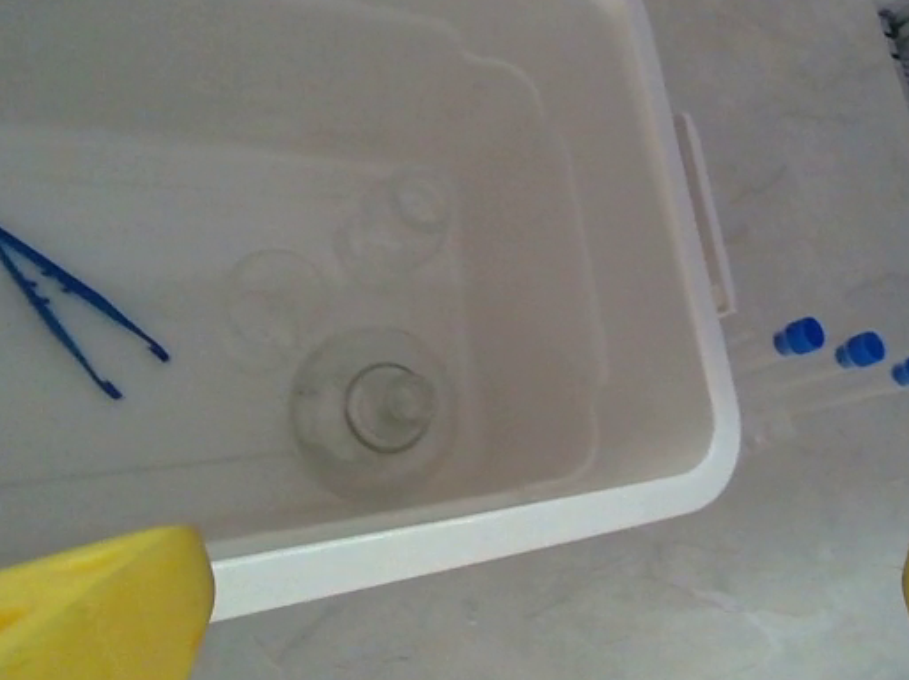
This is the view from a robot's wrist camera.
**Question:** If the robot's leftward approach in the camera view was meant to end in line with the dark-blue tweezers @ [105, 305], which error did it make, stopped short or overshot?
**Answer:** stopped short

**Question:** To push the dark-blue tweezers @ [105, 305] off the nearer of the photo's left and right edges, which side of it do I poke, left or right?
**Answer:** right

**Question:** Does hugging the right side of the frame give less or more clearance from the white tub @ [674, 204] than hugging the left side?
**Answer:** less

